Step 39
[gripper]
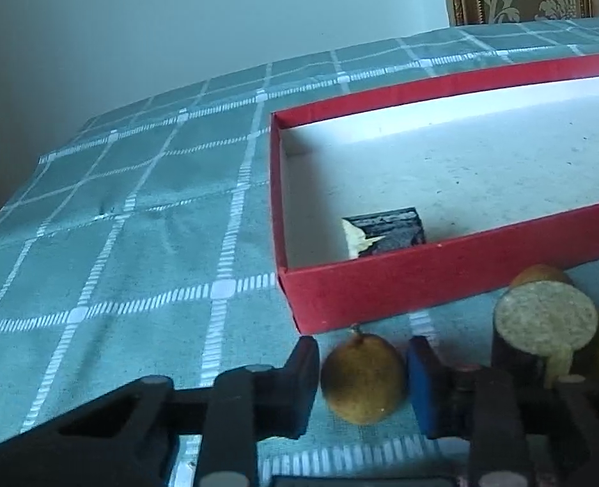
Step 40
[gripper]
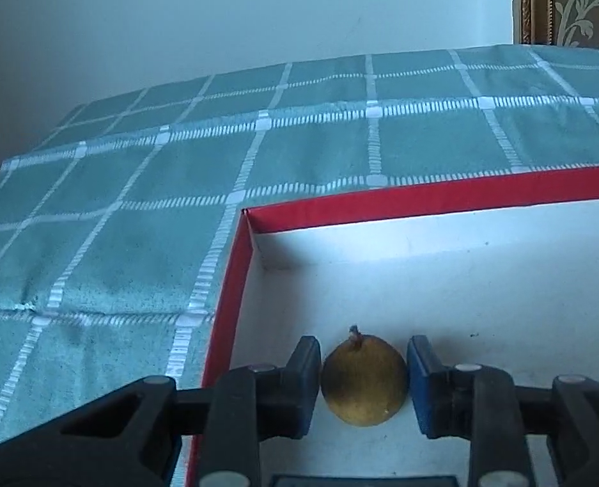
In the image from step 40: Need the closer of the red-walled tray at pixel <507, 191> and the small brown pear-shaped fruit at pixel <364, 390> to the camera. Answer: small brown pear-shaped fruit
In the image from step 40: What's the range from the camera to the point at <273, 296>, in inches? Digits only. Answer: 8.3
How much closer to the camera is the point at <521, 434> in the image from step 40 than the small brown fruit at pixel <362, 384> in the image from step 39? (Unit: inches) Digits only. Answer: 2.8
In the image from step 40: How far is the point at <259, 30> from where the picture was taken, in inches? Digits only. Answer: 26.8
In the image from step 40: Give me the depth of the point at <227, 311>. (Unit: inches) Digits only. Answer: 6.8
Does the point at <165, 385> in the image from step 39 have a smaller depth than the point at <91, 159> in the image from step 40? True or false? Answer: True.
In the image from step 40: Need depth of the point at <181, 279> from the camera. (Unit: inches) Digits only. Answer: 9.5
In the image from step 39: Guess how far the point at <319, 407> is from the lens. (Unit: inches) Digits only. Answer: 6.4
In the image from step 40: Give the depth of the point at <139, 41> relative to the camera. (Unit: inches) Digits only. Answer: 26.0
